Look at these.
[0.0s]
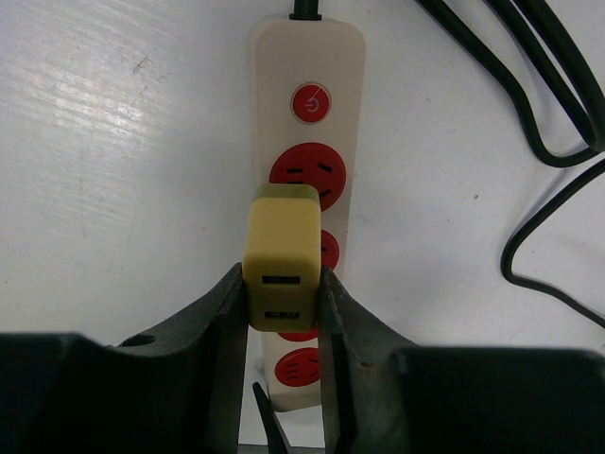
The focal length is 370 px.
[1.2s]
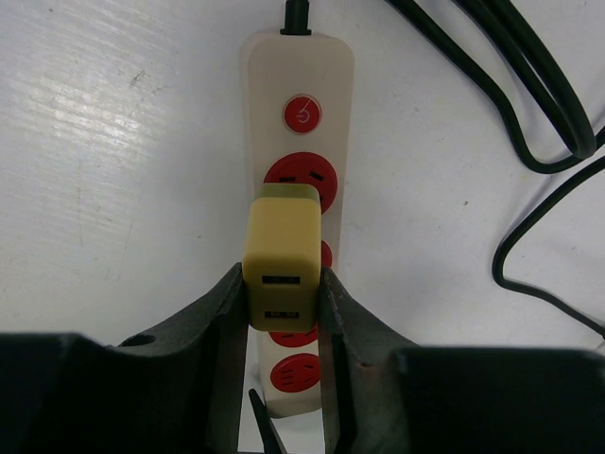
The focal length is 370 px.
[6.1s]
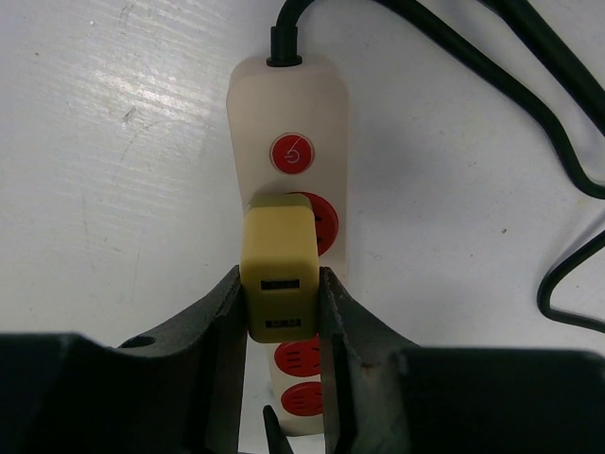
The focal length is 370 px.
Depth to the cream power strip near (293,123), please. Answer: approximately 0.134 m
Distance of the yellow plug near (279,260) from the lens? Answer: approximately 0.126 m
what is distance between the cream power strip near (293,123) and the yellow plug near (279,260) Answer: approximately 0.050 m
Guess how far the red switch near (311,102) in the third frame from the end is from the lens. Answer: approximately 0.157 m
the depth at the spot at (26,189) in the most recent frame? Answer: approximately 0.170 m
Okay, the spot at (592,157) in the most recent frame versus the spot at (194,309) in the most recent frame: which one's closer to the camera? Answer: the spot at (194,309) in the most recent frame
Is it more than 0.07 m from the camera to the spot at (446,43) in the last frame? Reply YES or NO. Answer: YES
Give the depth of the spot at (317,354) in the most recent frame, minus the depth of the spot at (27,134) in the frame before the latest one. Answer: 0.041 m
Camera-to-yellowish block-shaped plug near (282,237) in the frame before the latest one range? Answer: approximately 0.135 m
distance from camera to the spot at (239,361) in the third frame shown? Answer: approximately 0.102 m
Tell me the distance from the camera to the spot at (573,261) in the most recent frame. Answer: approximately 0.217 m
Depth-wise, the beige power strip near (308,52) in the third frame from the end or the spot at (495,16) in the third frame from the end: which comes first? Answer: the beige power strip near (308,52) in the third frame from the end
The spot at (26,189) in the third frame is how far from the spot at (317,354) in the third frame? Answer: approximately 0.168 m
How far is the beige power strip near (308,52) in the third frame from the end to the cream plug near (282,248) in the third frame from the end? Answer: approximately 0.080 m
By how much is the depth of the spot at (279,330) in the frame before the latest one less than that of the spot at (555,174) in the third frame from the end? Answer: 0.102 m
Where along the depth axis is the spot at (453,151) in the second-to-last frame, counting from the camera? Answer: approximately 0.223 m
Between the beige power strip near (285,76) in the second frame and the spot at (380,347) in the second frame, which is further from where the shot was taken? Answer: the beige power strip near (285,76) in the second frame
